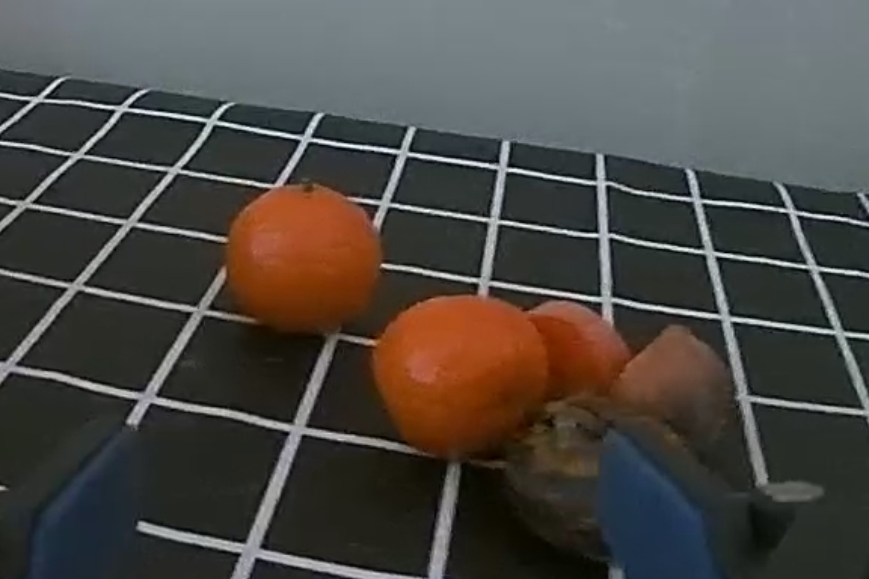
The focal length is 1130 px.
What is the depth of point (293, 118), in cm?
45.4
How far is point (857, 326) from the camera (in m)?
0.333
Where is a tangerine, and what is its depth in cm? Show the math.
Position in the image: (460, 365)
Edges: (374, 376), (548, 376)
Size in the image = 548 - 374 = 174 px
Real size ≈ 3.9 cm
Depth = focal length * real size / size in the image = 1130 * 3.9 / 174 = 25.3 cm
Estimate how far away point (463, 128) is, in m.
0.482
